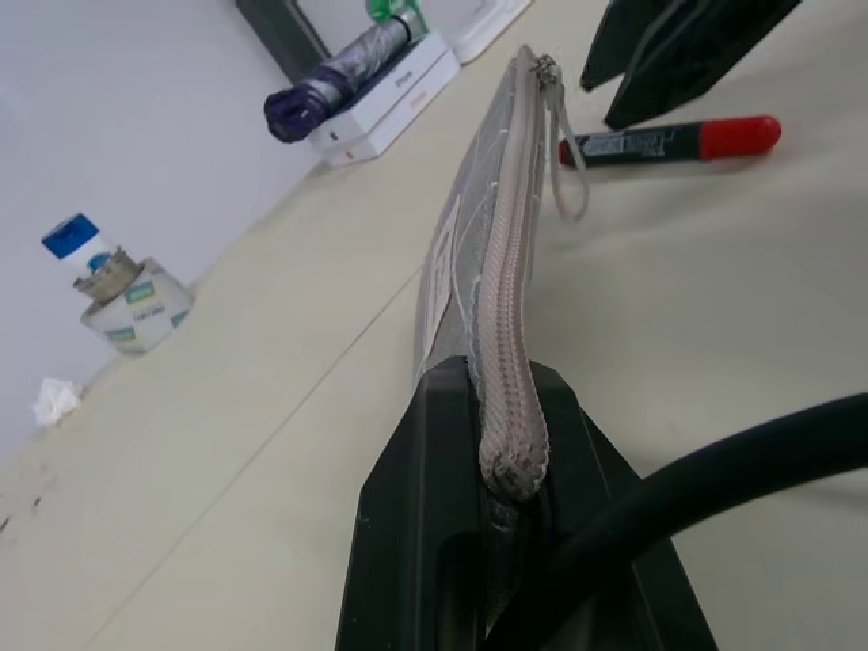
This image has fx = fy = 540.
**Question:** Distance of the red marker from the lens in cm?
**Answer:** 26.4

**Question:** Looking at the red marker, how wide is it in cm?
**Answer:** 1.8

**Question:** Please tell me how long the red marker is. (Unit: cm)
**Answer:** 10.1

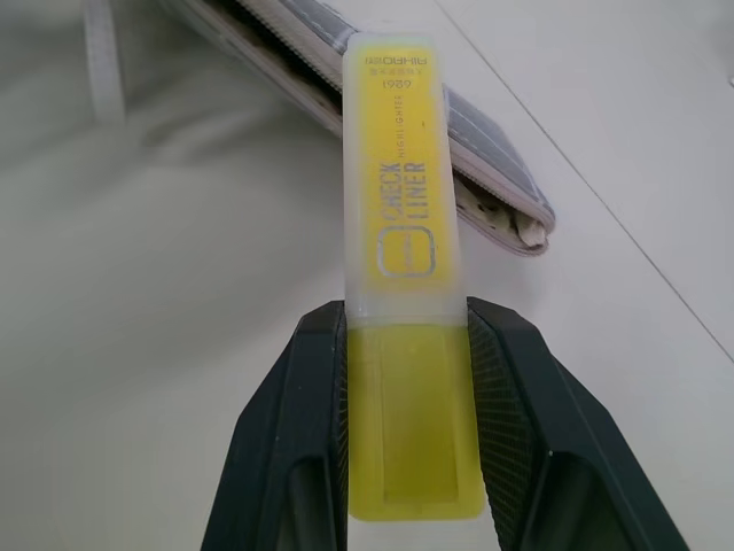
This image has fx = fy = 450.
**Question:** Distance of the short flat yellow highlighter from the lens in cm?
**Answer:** 9.7

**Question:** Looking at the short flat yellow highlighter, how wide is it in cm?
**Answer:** 2.3

